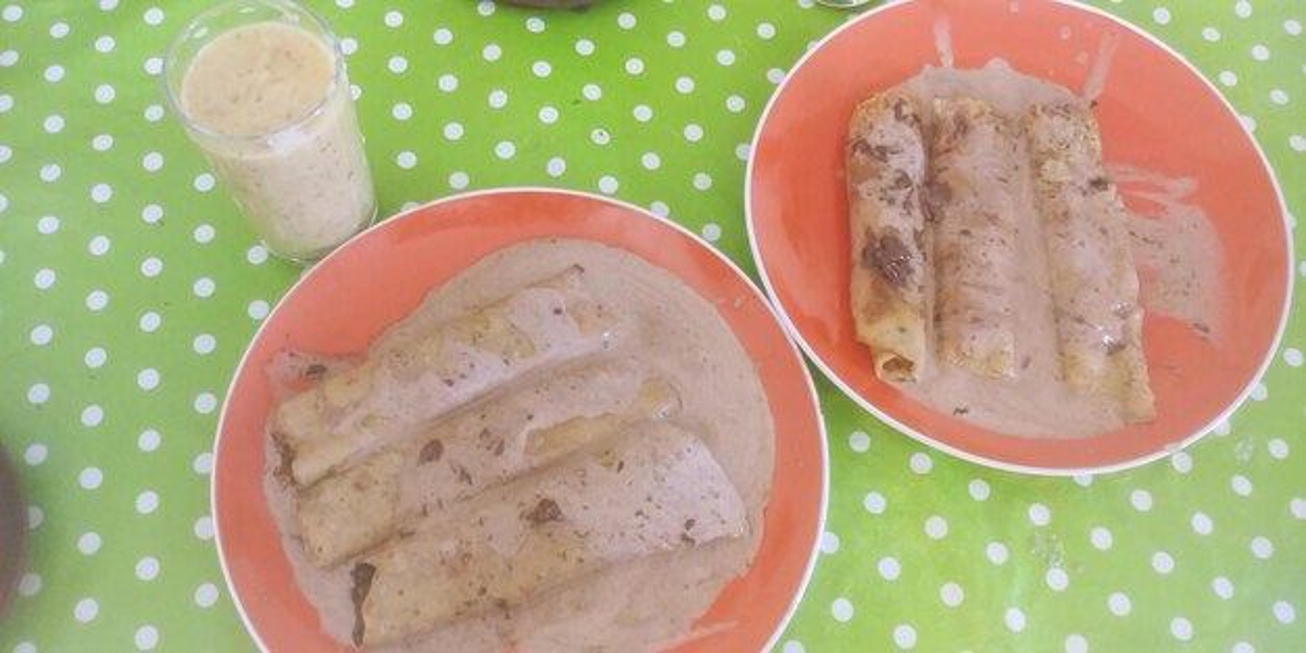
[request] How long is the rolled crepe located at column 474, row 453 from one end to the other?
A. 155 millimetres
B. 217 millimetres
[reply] A
